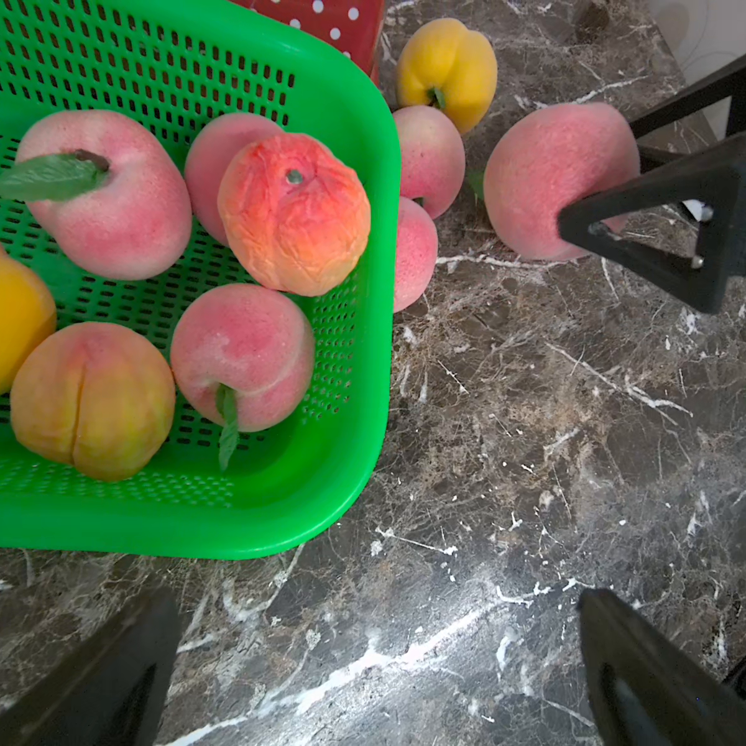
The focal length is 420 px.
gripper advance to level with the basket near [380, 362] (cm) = 12.6
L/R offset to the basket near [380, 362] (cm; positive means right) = +0.3
